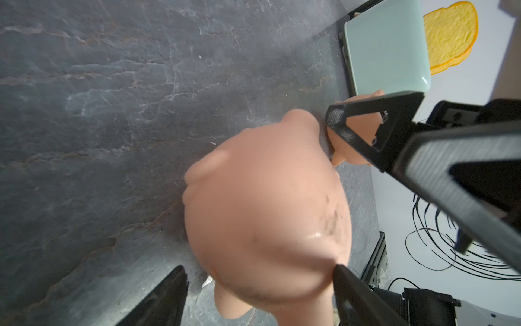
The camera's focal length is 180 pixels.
> Figure out if the end effector must move up or down in its own image frame to point at the peach-tan piggy bank at pixel (268,219).
up
